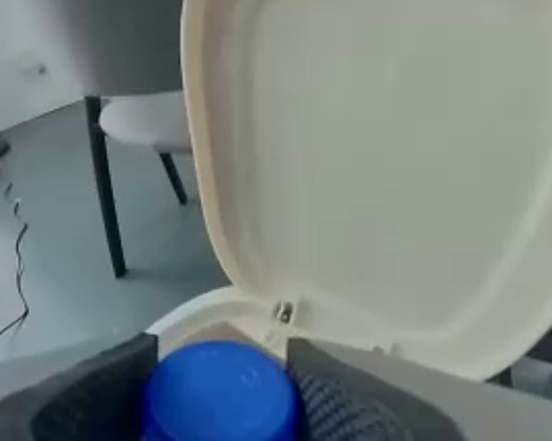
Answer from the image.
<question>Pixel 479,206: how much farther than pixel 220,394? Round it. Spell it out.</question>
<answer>two centimetres</answer>
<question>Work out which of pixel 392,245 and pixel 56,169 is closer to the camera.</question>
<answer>pixel 392,245</answer>
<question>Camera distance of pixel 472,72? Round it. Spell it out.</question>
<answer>nine centimetres</answer>
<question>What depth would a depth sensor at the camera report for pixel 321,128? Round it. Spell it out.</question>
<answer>thirteen centimetres</answer>
